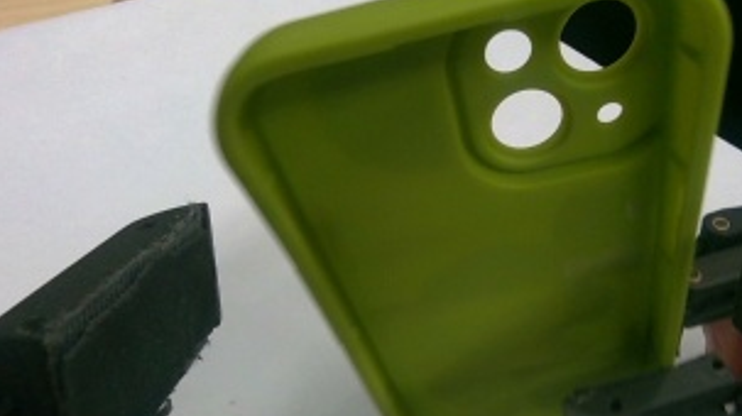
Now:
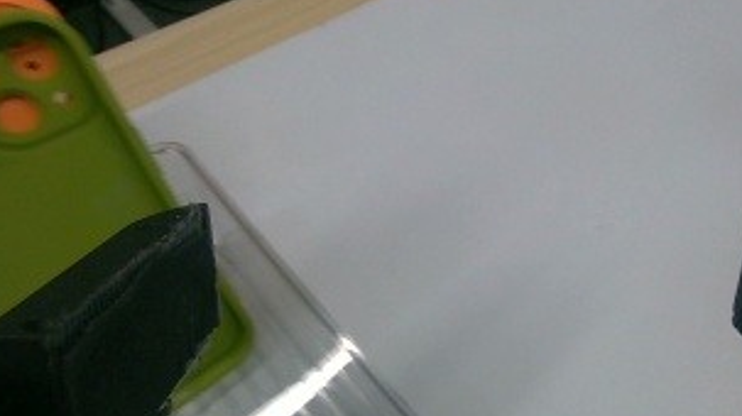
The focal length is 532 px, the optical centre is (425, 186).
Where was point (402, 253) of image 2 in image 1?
out of view
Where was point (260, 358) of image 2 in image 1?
out of view
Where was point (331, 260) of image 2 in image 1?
out of view
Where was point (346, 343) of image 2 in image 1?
out of view
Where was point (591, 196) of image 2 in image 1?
[241, 346]
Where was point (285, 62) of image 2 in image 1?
out of view
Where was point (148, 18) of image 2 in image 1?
out of view
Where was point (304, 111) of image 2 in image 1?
out of view
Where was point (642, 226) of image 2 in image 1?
[307, 391]
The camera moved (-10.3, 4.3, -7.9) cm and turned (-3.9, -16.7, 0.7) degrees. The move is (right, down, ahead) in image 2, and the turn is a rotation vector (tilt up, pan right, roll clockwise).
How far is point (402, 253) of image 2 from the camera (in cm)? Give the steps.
In image 1: out of view, so can't triangulate
Depth by eye ≈ 27.2 cm
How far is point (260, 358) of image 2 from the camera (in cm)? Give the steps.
In image 1: out of view, so can't triangulate
Depth by eye ≈ 23.3 cm
